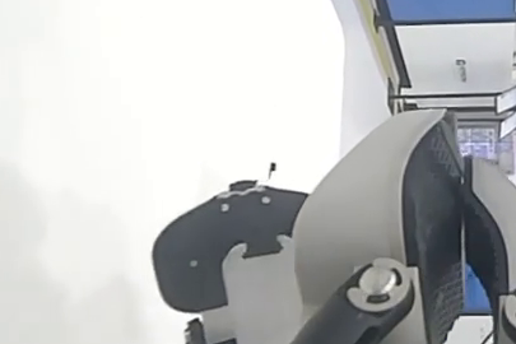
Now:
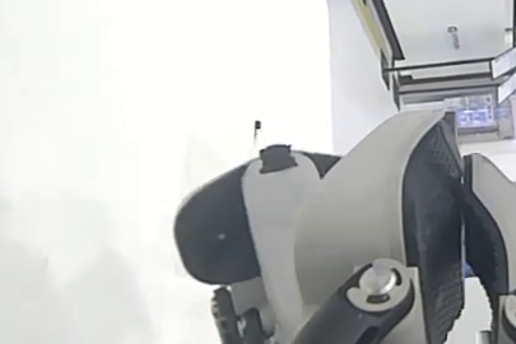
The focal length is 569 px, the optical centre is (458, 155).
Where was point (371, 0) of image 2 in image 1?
[383, 28]
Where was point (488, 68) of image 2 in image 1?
[493, 102]
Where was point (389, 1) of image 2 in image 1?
[400, 31]
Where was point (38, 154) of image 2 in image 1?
[64, 176]
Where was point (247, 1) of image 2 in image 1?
[269, 34]
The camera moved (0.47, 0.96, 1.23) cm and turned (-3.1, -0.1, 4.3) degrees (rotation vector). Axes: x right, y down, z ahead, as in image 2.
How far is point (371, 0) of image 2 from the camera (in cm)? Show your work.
Match in image 1: (383, 28)
Lens distortion: small
With the camera's turn undone = (383, 28) rotated by (3.1, 0.1, -4.3) degrees = (372, 1)
Parallax in x = 372 − 371 = 1 px, too small to triangulate
Estimated depth ≈ 365.5 cm
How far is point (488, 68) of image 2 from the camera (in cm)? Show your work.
Match in image 1: (493, 102)
Lens distortion: small
With the camera's turn undone = (493, 102) rotated by (3.1, 0.1, -4.3) degrees = (489, 68)
Parallax in x = 489 − 488 = 1 px, too small to triangulate
Estimated depth ≈ 429.8 cm
